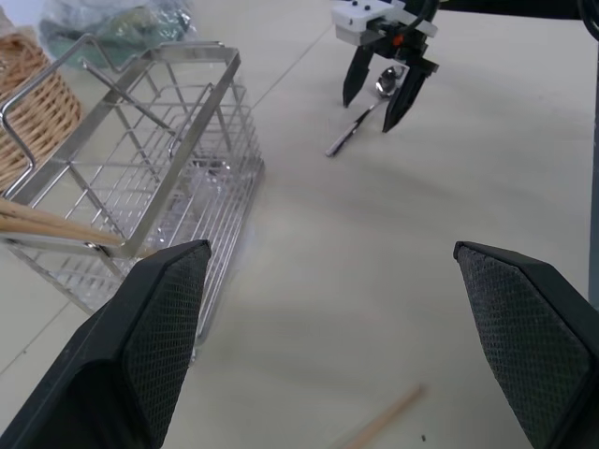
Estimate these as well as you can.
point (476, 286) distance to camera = 9 centimeters
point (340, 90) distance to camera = 46 centimeters
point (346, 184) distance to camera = 36 centimeters
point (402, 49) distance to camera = 36 centimeters
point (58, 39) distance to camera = 53 centimeters
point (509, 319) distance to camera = 8 centimeters
